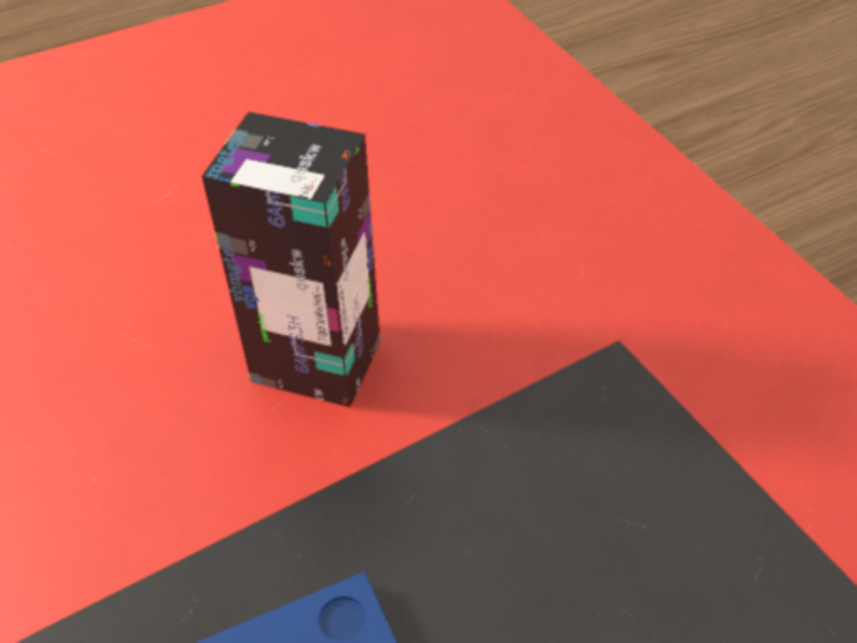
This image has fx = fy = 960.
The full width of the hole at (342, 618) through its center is 3.1 cm.
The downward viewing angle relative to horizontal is 48°.
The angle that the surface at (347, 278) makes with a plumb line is 0°.
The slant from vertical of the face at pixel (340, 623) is 90°.
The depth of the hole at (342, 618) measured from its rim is 0.4 cm.
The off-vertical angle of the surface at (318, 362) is 0°.
